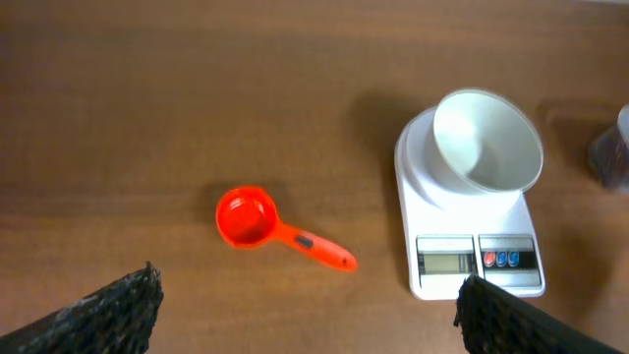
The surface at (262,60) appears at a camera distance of 16.9 in.
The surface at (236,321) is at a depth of 11.7 in.
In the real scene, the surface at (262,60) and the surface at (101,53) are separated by 7.8 in, point to point.
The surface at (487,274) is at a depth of 13.3 in.
